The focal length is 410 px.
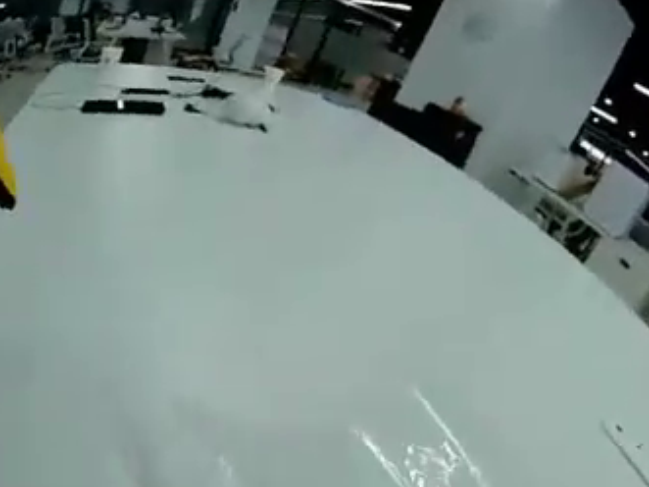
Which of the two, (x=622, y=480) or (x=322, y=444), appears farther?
(x=622, y=480)

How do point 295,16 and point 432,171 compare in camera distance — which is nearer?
point 432,171

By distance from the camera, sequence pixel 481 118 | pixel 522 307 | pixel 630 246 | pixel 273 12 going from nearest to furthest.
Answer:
pixel 522 307, pixel 630 246, pixel 481 118, pixel 273 12

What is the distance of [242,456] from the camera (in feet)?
0.643

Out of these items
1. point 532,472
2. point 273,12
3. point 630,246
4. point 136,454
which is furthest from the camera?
point 273,12

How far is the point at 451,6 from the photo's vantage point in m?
2.612

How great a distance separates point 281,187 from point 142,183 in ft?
0.626

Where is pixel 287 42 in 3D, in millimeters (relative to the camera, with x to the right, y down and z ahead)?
(-532, -2802, 5192)

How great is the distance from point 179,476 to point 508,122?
8.757 feet

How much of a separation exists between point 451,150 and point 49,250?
2.384 metres

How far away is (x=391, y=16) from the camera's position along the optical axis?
5068mm

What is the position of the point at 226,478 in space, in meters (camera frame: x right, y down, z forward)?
(-0.052, 0.116, 0.181)

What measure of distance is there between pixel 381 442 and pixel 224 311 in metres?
0.148

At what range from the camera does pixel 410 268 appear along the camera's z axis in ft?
1.565

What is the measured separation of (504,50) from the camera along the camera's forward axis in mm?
2314

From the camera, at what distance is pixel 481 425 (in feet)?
0.911

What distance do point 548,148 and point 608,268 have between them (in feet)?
2.781

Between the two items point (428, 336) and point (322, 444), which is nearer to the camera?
point (322, 444)

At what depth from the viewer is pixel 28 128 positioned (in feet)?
1.701

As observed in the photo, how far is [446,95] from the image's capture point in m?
2.661

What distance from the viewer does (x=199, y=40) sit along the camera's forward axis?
16.554 feet

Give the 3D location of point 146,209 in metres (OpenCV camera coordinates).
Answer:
(-0.180, -0.043, 0.396)

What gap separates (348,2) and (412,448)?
5.861 m
